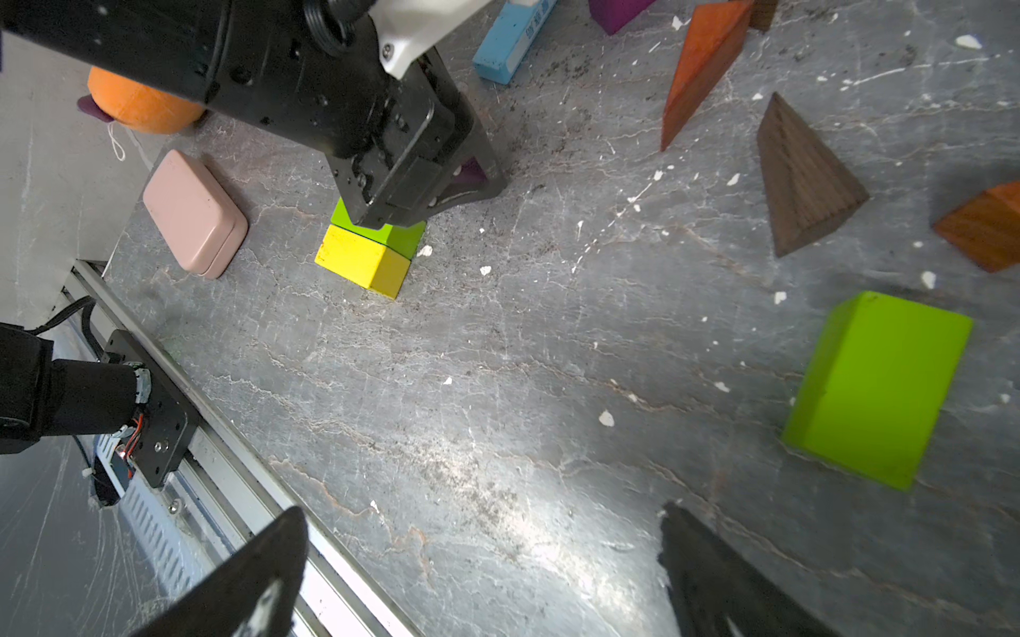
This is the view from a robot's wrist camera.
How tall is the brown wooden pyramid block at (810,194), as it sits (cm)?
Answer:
3.2
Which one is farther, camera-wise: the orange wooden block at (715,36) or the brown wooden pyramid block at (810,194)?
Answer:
orange wooden block
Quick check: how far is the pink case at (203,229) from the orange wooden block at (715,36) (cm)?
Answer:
41.5
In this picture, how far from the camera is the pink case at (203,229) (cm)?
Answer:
33.4
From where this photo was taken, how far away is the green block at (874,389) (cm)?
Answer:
12.8
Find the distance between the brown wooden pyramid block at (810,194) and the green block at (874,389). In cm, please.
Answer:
7.4
